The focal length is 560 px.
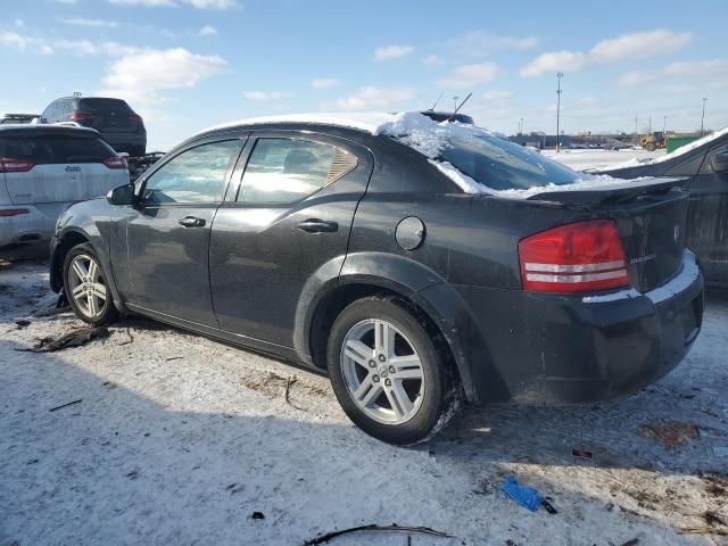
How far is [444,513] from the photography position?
7.41 ft

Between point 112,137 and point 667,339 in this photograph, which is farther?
point 112,137

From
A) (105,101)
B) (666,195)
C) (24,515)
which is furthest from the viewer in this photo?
(105,101)

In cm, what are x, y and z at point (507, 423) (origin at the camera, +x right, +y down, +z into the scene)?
(78, 81, 302)

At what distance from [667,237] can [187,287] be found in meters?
2.79

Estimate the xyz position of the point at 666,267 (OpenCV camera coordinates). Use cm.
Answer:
(144, -2, 268)

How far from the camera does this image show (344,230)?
9.29 feet

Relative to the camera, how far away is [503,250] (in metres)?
2.36

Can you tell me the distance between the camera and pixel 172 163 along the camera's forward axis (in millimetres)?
3957

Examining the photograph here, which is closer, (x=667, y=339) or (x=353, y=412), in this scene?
(x=667, y=339)

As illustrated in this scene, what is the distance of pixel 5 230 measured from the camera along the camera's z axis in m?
6.17

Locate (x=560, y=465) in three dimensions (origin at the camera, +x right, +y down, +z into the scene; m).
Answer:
(0.91, 0.90, 2.60)

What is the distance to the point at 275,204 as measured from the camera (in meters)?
3.18

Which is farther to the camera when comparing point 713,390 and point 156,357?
point 156,357

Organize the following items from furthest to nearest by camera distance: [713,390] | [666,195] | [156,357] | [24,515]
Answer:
[156,357] → [713,390] → [666,195] → [24,515]

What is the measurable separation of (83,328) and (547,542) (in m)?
3.98

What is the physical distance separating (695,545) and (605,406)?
3.78 feet

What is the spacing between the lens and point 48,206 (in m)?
6.53

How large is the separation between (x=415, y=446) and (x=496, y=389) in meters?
0.57

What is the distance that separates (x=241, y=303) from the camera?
3.33 metres

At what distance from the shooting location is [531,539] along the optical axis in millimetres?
2098

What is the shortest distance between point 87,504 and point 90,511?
55mm

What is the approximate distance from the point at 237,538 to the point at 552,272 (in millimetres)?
1620
